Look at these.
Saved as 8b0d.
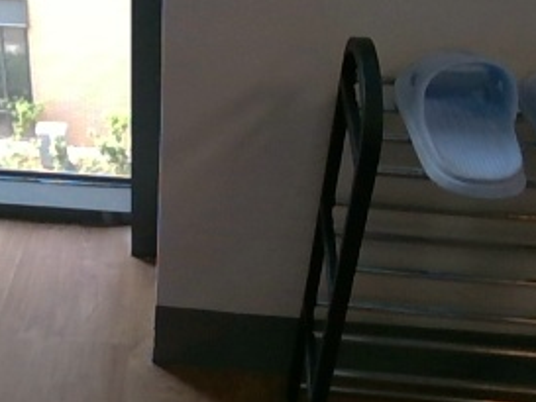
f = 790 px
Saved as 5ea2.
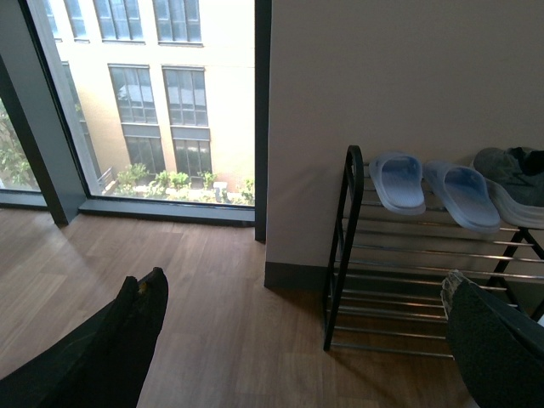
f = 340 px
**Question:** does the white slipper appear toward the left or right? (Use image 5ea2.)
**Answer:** Right.

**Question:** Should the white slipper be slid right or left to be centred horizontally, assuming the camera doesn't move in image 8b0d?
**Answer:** Left.

